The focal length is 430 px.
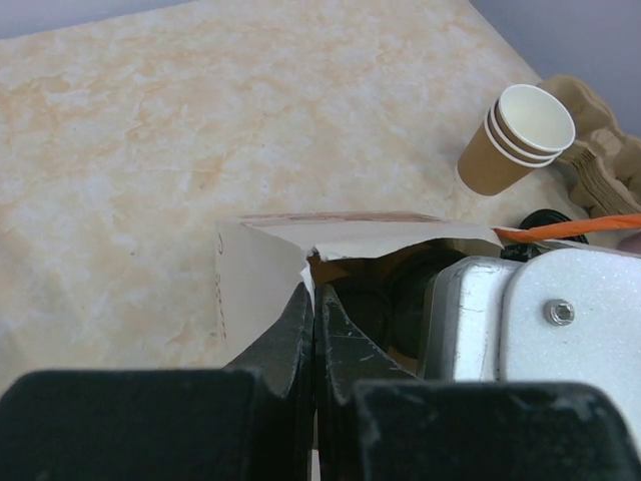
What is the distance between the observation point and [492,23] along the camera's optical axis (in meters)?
0.78

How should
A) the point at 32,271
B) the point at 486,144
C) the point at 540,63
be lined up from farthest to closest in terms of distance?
1. the point at 540,63
2. the point at 486,144
3. the point at 32,271

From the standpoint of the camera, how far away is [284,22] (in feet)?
1.95

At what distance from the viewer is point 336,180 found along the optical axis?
500 millimetres

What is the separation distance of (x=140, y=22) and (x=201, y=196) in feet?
0.86

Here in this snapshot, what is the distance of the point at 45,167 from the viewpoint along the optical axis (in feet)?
1.39

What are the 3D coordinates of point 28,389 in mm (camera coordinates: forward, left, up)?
(33, 23, -12)

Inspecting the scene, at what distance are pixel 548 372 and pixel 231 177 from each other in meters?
0.41

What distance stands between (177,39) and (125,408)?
1.943 ft

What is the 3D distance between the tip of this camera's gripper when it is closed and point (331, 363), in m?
0.07

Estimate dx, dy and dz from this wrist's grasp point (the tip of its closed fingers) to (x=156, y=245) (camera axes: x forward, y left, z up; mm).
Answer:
(268, 157, 15)

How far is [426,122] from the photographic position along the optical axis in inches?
22.63

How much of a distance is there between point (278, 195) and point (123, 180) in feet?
0.52

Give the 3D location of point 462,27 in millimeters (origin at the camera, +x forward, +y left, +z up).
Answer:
(687, -225, 339)

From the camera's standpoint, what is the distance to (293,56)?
0.57 metres

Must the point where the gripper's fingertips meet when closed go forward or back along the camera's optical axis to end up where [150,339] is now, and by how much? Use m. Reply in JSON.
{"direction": "forward", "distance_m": 0.230}

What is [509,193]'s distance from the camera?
0.55 metres

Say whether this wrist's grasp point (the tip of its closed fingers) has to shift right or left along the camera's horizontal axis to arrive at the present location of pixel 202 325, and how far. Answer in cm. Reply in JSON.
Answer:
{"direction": "left", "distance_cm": 10.6}

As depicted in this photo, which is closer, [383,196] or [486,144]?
[486,144]

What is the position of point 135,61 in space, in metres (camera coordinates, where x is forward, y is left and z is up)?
(0.505, 0.219, 0.211)

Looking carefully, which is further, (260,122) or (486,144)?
(260,122)

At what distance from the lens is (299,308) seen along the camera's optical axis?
0.12 m

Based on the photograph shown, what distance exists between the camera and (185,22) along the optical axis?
0.55 metres

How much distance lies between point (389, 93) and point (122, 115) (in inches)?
13.18

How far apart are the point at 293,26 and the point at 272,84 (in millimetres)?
117

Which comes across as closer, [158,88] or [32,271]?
[32,271]

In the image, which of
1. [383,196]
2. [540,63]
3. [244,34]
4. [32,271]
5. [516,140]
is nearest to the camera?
[32,271]
